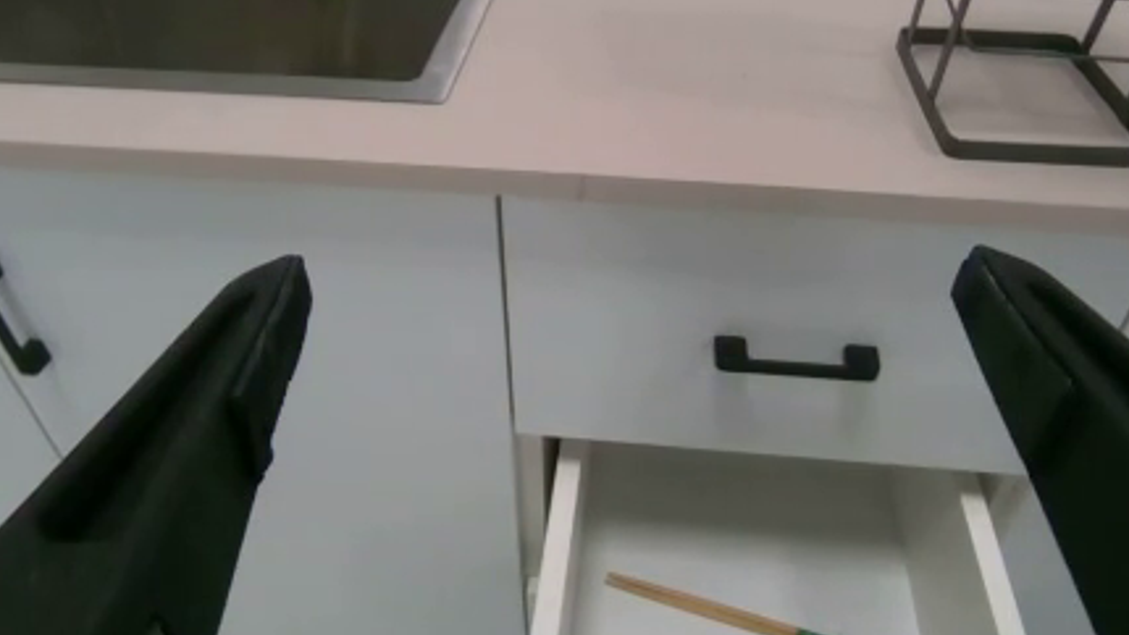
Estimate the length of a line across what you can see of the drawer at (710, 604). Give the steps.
Real size: about 31.8 cm
Opposite edges: (539, 590), (1023, 630)
Apparent size = sqrt((1023 - 539)^2 + (630 - 590)^2) = 486 px
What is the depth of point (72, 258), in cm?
54.3
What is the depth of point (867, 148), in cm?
47.4
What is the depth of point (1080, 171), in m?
0.462
